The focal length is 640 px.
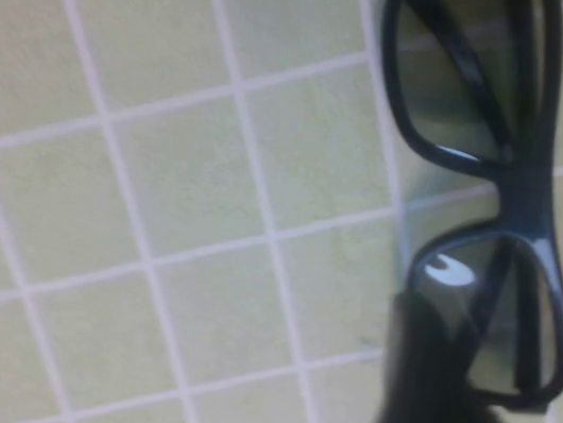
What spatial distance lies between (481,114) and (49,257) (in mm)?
142

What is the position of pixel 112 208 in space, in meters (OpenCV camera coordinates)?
(-0.053, -0.001, 0.202)

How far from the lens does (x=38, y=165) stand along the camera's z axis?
0.650 ft

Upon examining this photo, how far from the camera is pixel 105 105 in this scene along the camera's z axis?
0.637ft

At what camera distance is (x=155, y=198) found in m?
0.202

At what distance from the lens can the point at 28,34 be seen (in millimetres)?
188

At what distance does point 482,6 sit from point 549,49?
0.078 feet

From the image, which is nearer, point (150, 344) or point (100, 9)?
point (100, 9)

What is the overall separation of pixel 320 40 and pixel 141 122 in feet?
0.193

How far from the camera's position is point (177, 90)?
19.4 centimetres

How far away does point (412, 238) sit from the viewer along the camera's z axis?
0.680 feet

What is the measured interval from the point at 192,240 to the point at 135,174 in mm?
27

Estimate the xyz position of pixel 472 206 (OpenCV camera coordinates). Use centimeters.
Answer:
(6.0, -0.1, 20.5)

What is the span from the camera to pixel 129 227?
20.4 cm

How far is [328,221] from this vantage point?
20.5cm
